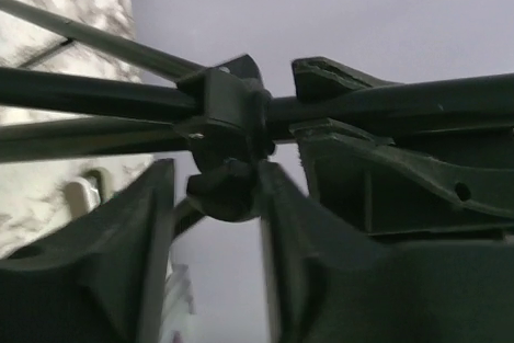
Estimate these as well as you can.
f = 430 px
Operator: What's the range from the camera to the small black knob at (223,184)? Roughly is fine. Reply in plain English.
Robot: Estimated at 0.14 meters.
